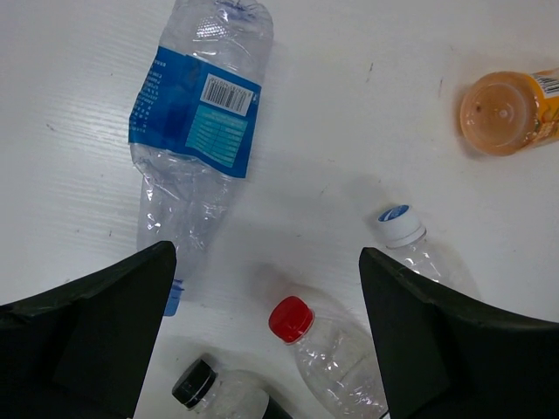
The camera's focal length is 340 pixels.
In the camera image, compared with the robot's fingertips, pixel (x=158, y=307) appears lower.
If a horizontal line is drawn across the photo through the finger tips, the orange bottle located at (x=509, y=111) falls above it.
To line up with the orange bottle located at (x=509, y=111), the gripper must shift right.
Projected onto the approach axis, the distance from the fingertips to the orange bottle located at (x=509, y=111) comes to 0.13 meters.
